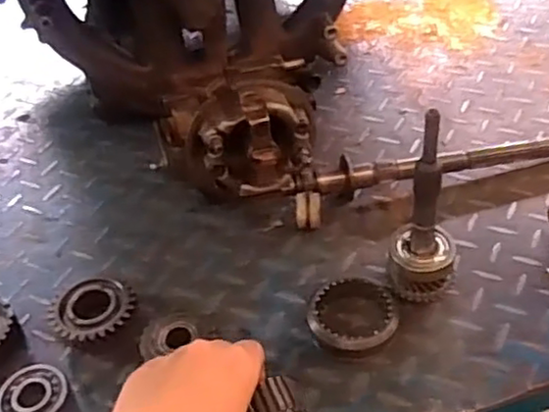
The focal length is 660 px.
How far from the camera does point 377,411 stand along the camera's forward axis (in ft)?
1.529

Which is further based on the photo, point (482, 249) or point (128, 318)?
point (482, 249)

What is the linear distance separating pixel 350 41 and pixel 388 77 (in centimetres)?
8.9

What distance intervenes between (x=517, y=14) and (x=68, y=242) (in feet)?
1.983

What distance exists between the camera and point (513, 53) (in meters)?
0.769

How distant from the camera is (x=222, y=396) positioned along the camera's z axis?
1.123ft

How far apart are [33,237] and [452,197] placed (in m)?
0.398

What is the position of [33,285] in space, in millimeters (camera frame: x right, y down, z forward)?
(-212, 70, 586)

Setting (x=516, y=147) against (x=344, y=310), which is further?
(x=516, y=147)

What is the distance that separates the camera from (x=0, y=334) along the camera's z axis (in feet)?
1.728

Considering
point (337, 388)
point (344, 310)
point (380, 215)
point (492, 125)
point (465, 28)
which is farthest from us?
point (465, 28)

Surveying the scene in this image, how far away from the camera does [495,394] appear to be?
18.76 inches

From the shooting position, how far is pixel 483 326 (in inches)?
20.18

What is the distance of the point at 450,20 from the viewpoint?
828mm

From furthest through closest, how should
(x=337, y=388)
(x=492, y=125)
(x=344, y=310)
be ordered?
(x=492, y=125) → (x=344, y=310) → (x=337, y=388)

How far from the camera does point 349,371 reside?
49.5 cm

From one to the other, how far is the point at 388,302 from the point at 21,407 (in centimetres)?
28.3

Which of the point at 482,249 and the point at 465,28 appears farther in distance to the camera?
the point at 465,28

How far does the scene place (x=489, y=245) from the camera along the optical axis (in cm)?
57.3

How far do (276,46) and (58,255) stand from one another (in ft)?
0.935

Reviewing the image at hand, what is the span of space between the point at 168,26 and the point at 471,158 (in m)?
0.305

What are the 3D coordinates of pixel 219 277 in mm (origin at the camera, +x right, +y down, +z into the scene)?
(-48, 61, 572)

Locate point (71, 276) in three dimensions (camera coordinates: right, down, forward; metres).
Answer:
(-0.182, 0.063, 0.596)
